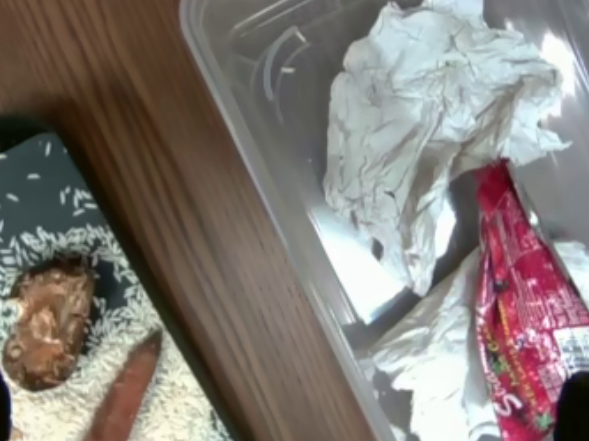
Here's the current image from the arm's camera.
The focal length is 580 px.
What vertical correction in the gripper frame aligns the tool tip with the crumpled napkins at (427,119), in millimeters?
down: 21
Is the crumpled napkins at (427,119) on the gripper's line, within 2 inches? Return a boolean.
False
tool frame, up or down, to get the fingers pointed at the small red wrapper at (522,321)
down
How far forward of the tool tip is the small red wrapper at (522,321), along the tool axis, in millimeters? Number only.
147
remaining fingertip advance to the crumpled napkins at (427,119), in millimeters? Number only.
199
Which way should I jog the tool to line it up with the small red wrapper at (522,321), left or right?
right
